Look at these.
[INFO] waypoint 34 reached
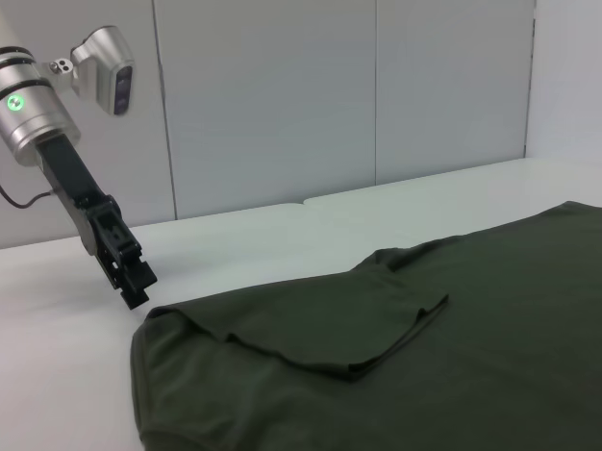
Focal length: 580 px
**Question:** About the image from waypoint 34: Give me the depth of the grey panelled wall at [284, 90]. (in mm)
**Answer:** Approximately 936 millimetres

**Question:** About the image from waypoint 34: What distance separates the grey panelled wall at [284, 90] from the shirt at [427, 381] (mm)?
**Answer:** Approximately 638 millimetres

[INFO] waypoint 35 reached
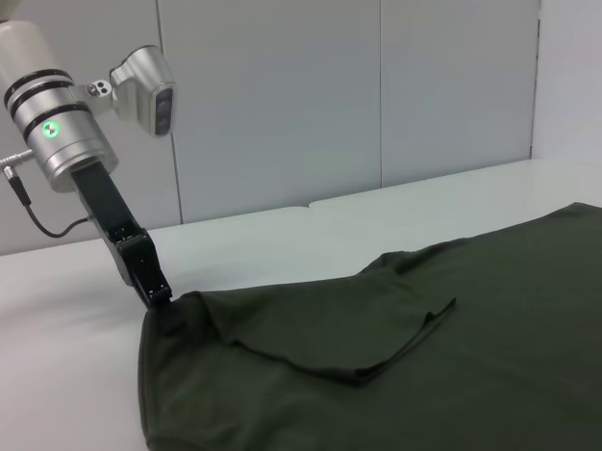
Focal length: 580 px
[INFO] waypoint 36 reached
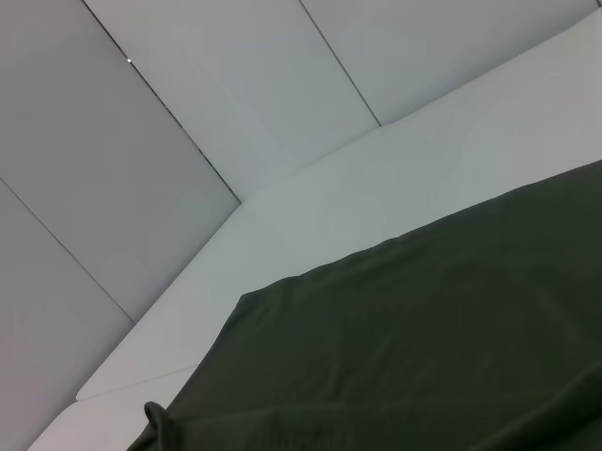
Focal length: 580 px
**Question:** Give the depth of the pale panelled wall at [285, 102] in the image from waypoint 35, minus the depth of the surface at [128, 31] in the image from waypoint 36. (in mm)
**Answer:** -233 millimetres

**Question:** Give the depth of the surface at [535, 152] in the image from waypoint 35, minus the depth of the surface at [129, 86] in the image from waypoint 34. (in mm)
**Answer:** 630 millimetres

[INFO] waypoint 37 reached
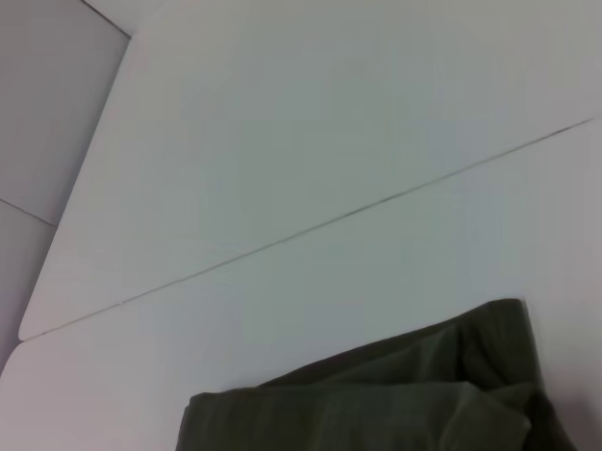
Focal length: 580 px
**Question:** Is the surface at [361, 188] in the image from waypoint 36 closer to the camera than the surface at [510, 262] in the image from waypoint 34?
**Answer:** No

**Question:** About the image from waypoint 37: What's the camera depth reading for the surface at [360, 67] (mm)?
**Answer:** Approximately 489 millimetres

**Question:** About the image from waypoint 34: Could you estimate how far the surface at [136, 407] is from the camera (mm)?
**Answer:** Approximately 389 millimetres

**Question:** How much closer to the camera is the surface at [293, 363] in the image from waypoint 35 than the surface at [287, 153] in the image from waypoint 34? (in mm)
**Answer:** 539 millimetres

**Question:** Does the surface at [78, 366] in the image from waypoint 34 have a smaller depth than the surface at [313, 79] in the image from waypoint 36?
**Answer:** Yes

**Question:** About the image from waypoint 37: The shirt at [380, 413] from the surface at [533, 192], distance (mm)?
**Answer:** Approximately 141 millimetres

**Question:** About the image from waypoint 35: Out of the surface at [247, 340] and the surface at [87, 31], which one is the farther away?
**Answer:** The surface at [87, 31]

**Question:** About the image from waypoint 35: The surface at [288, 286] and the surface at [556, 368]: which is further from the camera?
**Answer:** The surface at [288, 286]

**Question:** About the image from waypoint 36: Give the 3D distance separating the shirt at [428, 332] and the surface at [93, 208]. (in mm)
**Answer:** Approximately 781 millimetres

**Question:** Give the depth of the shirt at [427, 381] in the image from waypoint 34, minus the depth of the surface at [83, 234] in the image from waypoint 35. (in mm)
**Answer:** -420 millimetres

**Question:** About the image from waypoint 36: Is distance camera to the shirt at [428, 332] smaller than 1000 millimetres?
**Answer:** Yes

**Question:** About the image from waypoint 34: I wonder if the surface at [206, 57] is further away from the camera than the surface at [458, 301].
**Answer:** Yes

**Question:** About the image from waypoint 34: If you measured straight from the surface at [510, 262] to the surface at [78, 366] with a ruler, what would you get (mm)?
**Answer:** Approximately 441 millimetres

